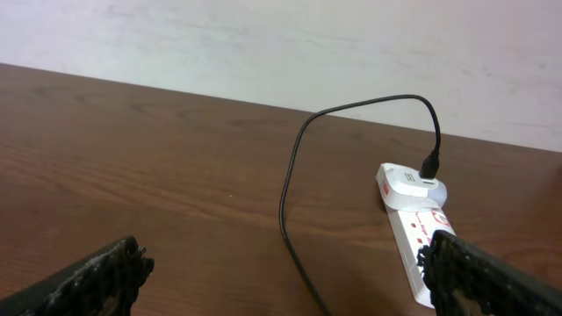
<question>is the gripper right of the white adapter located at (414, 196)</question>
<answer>Nope.</answer>
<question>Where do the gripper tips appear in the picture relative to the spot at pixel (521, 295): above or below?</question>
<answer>Above.</answer>
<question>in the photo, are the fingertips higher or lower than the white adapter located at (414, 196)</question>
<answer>Lower.</answer>
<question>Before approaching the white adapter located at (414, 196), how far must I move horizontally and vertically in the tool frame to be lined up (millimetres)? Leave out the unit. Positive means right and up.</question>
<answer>[157, -107]</answer>
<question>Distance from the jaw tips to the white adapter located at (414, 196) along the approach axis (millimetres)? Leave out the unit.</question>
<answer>210</answer>
